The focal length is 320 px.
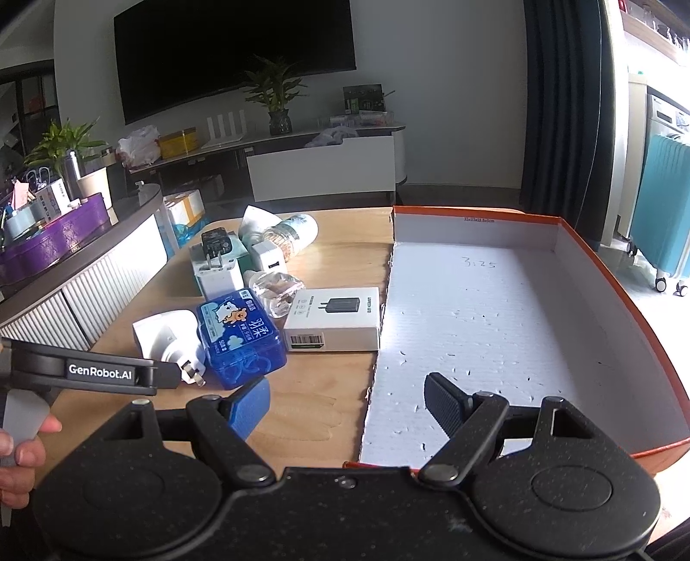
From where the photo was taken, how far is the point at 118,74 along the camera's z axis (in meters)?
1.10

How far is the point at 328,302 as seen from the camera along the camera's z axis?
249 mm

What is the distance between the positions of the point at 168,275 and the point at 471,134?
4.805 ft

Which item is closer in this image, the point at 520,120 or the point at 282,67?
the point at 282,67

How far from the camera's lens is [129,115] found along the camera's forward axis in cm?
127.3

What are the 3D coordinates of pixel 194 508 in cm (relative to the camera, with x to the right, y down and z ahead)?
(-2.7, 3.5, 4.3)

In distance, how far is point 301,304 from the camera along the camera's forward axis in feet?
0.82

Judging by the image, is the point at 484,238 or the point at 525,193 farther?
the point at 525,193

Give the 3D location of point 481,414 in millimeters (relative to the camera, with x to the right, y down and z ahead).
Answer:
(35, 30, 77)

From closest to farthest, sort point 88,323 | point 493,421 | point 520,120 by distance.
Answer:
1. point 493,421
2. point 88,323
3. point 520,120

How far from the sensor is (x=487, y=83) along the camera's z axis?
44.61 inches

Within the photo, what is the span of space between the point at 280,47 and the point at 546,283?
1489 mm

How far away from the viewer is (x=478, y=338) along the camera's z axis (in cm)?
23.4

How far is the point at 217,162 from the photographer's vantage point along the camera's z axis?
53.78 inches

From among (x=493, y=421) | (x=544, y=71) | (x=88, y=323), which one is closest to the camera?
(x=493, y=421)

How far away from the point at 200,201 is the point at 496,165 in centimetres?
141.1

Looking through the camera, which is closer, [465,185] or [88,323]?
[88,323]

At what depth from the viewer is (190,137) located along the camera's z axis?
1.30 metres

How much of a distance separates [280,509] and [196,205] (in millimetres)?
1438

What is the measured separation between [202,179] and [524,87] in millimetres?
1609

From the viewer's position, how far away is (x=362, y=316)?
9.14 inches

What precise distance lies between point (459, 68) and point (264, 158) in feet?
3.21

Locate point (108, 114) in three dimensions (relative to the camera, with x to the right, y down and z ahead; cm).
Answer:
(-144.7, -114.1, 126.7)
